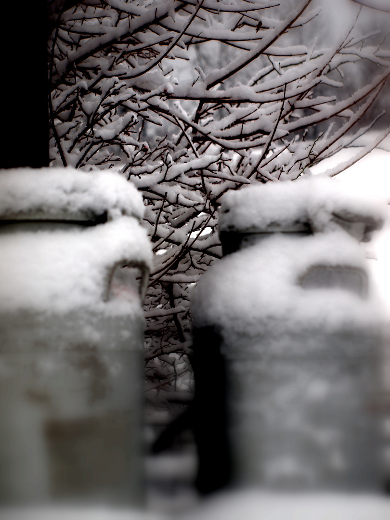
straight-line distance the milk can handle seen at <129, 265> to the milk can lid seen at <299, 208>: 32.1 cm.
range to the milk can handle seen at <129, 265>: 111.9 cm.
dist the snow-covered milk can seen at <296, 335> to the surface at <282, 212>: 22.5 cm.
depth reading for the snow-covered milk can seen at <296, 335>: 105.4 cm.
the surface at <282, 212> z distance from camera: 112.9 cm.
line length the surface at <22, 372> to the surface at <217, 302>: 35.8 cm.
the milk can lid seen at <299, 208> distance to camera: 112.2 cm.
